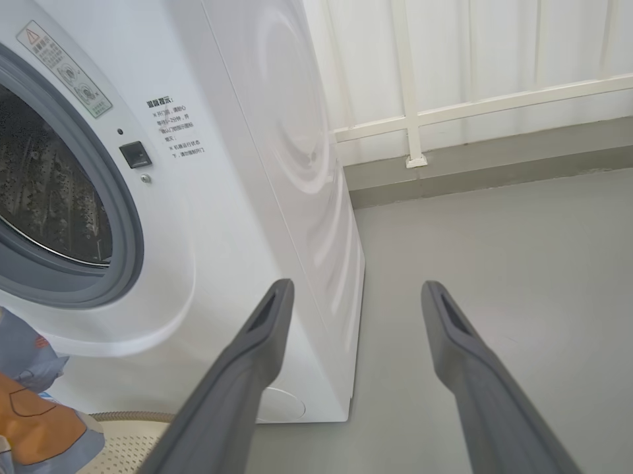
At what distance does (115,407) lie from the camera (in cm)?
53.9

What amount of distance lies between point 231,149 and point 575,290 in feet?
2.035

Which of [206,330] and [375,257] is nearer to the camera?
[206,330]

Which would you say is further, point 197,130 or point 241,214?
point 241,214

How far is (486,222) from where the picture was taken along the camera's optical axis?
30.59 inches

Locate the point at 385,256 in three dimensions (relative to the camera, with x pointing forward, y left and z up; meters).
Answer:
(0.785, -0.167, -0.047)

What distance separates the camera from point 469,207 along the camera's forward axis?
2.806 feet

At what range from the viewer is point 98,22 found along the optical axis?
0.220 m

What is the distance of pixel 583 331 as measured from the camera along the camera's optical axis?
18.68 inches

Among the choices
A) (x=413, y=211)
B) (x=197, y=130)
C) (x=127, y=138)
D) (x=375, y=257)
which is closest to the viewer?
(x=197, y=130)

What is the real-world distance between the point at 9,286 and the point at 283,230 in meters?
0.367

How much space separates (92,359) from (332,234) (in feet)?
1.216

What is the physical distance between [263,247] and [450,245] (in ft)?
1.895

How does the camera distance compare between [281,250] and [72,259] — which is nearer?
[281,250]

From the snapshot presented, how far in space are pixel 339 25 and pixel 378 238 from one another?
0.578 meters

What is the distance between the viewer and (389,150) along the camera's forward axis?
1.045 m

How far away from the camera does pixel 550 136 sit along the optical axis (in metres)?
0.918

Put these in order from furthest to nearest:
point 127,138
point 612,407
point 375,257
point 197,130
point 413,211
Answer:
1. point 413,211
2. point 375,257
3. point 612,407
4. point 127,138
5. point 197,130

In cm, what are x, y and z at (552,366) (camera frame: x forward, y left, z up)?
(44.7, -34.6, -19.2)

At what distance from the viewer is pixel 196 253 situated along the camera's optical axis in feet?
1.047

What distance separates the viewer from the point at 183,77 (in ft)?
0.757

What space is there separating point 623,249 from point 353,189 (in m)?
0.653

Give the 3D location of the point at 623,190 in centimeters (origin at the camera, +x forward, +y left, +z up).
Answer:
(71.6, -74.8, 11.4)
